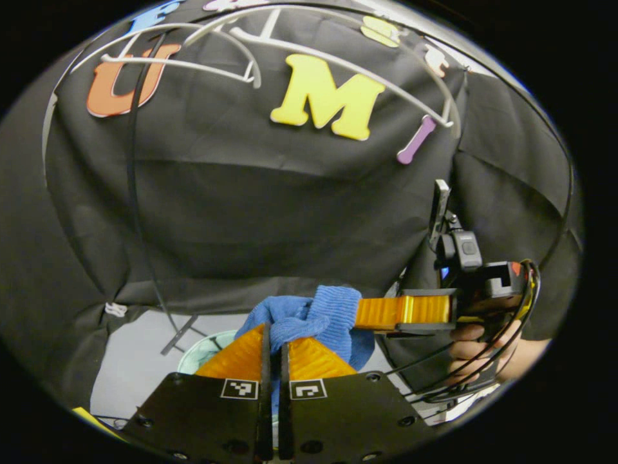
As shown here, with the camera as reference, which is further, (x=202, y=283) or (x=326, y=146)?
(x=202, y=283)

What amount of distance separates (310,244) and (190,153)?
1.820ft

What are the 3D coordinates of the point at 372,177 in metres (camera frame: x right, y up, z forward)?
(0.229, 0.215, 0.679)

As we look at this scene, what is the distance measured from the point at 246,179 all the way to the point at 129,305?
923mm

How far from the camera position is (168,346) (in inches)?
25.27

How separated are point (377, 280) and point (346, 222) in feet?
1.177

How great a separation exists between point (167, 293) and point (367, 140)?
3.465 feet

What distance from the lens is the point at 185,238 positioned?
0.588 metres

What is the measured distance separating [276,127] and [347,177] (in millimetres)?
287

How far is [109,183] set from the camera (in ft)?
1.204

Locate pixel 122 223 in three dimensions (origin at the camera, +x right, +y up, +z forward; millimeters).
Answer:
(-614, 37, 474)

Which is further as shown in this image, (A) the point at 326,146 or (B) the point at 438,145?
(B) the point at 438,145

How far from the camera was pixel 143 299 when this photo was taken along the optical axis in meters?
0.699

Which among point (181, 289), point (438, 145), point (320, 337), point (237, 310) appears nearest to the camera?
point (320, 337)

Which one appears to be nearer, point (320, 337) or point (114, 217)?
point (320, 337)

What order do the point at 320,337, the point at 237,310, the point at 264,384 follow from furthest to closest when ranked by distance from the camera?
1. the point at 237,310
2. the point at 320,337
3. the point at 264,384

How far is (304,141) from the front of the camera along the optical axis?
0.517m

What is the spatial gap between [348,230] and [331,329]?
26.22 inches

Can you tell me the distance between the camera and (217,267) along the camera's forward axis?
0.721 metres

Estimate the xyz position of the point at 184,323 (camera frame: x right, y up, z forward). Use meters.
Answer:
(-0.591, -0.514, 0.776)

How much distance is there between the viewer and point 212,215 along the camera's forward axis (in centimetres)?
56.8

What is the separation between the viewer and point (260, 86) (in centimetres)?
38.8

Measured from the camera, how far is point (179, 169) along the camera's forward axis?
1.445 ft
